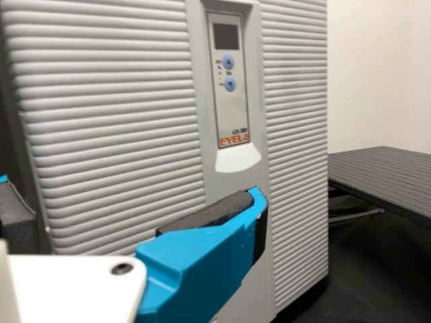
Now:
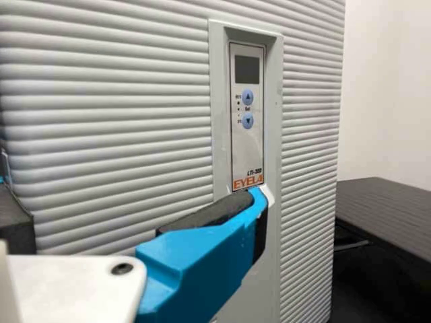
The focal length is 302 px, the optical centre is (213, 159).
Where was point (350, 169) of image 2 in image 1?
[357, 139]
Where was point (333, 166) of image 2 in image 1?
[322, 128]
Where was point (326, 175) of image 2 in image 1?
[314, 137]
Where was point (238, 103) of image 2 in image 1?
[219, 67]
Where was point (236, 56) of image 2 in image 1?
[214, 24]
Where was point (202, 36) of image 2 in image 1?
[179, 8]
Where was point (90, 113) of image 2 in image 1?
[84, 78]
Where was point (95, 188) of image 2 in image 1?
[93, 141]
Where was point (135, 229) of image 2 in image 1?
[131, 177]
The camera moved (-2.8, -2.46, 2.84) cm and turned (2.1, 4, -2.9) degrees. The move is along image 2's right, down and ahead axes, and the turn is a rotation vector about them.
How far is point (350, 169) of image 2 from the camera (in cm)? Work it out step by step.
In image 1: (357, 139)
Lens distortion: small
Without the rotation = (357, 139) rotated by (-2.1, -4, 2.9) degrees = (332, 157)
Parallax in x = 332 − 350 = -18 px
Pixels from centre = 332 − 213 = 119 px
Depth = (focal length × move right − pixels from centre × move ahead) / parallax = (302 × (-2.8) − 119 × 2.84) / (-18) = (-845.6 − 337.96) / (-18) = -1183.56 / (-18) = 65.8 cm
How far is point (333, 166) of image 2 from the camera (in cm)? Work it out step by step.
In image 1: (322, 128)
Lens distortion: small
Without the rotation = (322, 128) rotated by (-2.1, -4, 2.9) degrees = (300, 145)
Parallax in x = 300 − 333 = -33 px
Pixels from centre = 300 − 213 = 87 px
Depth = (focal length × move right − pixels from centre × move ahead) / parallax = (302 × (-2.8) − 87 × 2.84) / (-33) = (-845.6 − 247.08) / (-33) = -1092.68 / (-33) = 33.1 cm
